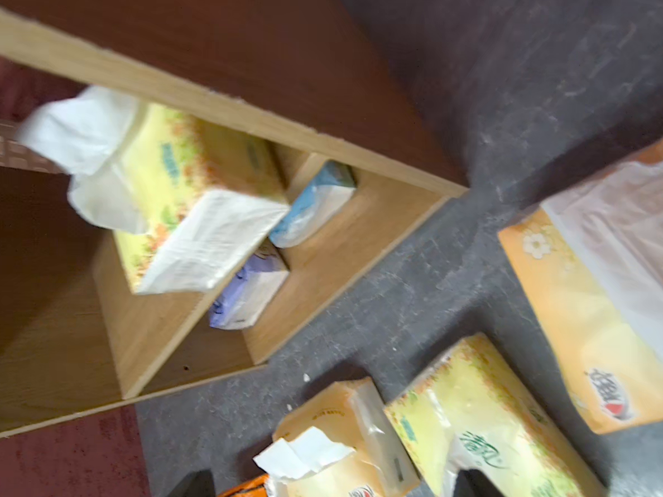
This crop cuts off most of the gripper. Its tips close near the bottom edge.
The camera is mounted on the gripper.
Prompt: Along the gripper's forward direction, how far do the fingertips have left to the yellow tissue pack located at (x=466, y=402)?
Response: 0.13 metres.

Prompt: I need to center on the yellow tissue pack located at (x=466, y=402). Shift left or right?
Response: Right.

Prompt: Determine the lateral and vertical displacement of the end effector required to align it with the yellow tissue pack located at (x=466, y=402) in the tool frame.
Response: 0.09 metres right and 0.09 metres down.

